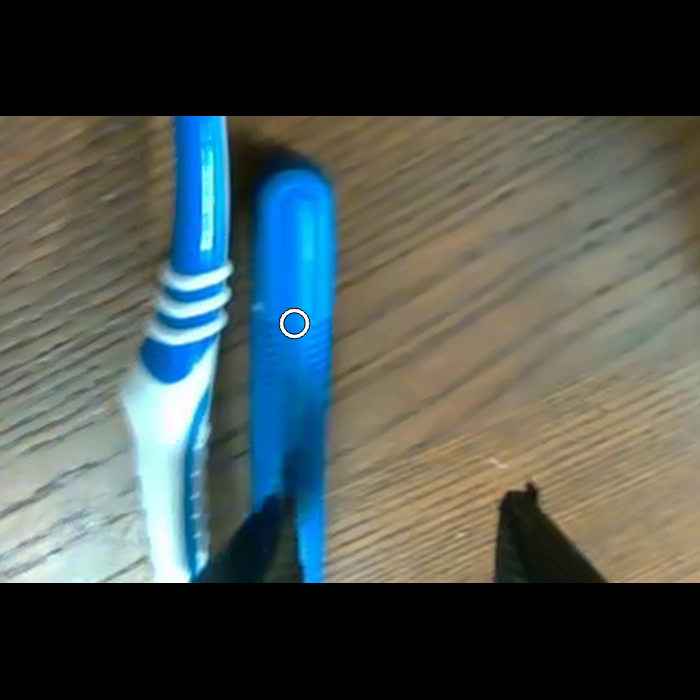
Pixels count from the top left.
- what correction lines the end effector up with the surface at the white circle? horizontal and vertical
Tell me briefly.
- Move the gripper 0.014 m left and 0.024 m up.
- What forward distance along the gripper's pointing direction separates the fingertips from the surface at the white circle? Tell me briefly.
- 0.014 m or so.
